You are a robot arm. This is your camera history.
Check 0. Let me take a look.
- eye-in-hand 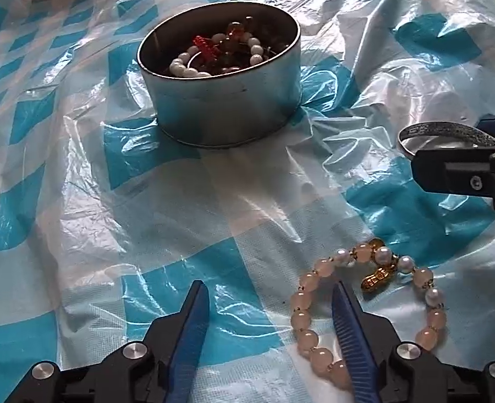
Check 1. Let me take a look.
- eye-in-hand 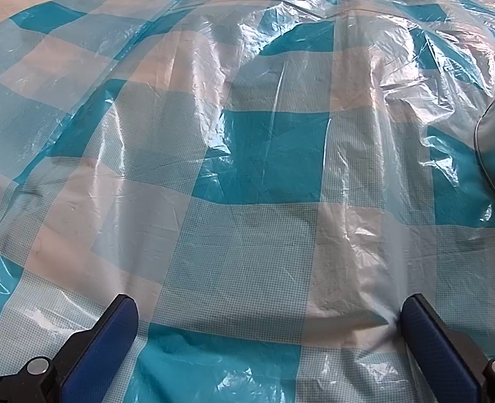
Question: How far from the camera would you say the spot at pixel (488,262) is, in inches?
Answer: 4 inches

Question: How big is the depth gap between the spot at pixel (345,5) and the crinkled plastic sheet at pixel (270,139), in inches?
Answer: 3 inches

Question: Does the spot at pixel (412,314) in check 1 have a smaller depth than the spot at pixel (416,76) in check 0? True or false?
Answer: true

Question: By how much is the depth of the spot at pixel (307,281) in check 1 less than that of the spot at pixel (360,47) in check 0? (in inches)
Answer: 4 inches

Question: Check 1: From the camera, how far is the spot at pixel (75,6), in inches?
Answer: 8 inches

